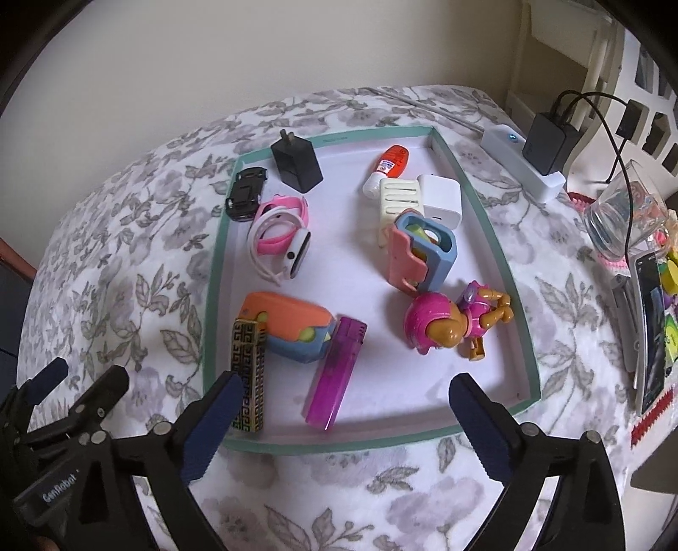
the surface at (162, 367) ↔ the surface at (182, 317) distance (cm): 5.5
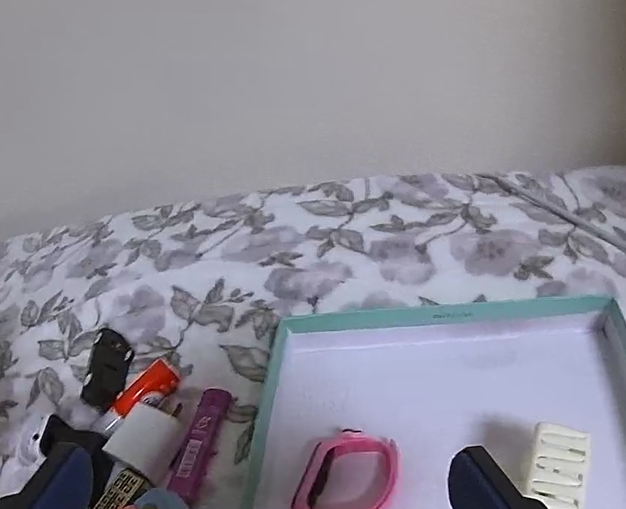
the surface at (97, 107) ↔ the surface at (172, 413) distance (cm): 38.4
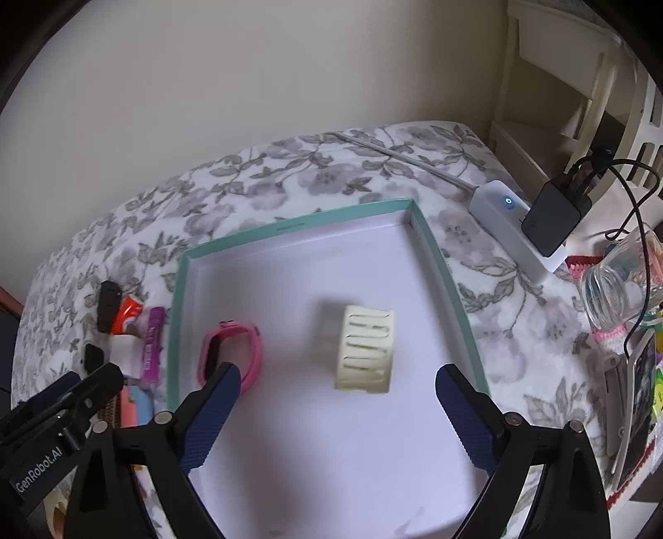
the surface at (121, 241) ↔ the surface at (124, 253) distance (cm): 4.6
